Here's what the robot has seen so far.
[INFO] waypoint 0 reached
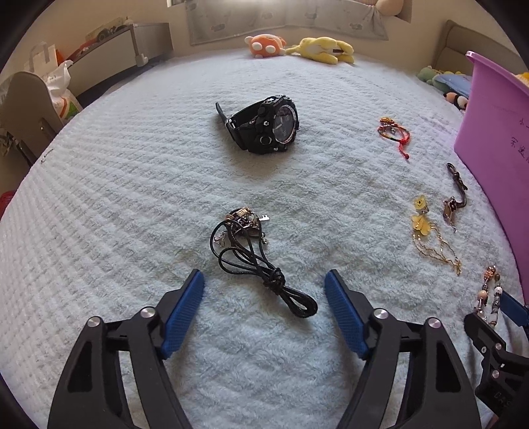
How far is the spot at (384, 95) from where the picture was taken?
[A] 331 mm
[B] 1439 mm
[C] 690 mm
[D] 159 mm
A
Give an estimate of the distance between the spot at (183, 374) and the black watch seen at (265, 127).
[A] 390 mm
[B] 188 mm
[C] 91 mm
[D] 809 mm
B
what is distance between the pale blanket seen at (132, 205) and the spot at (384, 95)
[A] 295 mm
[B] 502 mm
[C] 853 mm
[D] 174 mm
B
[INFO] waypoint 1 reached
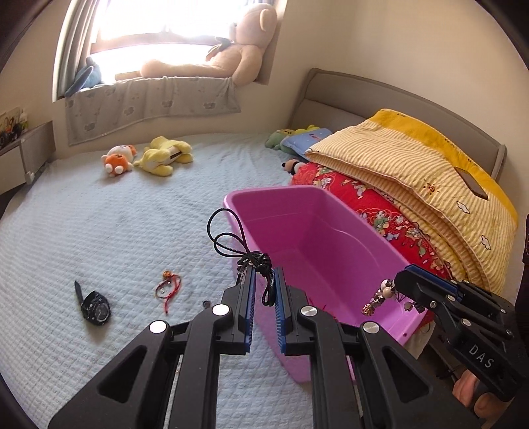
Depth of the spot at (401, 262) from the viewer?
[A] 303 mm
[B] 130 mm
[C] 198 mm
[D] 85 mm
A
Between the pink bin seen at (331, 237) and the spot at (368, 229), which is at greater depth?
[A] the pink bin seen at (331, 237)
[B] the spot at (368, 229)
A
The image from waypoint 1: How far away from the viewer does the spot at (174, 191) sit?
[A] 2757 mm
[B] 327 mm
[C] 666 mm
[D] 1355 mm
C
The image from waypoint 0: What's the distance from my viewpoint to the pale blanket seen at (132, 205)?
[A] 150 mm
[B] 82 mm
A
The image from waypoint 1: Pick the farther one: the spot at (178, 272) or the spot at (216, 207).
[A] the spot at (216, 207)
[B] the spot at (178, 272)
A
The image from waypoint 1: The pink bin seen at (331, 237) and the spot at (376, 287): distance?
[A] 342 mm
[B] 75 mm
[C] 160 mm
C
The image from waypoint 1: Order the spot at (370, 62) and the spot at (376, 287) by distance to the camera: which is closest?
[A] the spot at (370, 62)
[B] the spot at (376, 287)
B
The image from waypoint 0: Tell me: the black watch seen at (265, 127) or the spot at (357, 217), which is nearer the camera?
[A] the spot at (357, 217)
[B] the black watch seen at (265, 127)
A
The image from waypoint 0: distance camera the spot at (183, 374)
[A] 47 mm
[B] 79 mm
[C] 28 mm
B
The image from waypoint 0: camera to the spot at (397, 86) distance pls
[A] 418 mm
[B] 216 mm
A
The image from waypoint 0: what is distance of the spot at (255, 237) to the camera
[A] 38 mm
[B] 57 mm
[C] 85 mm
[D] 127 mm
D
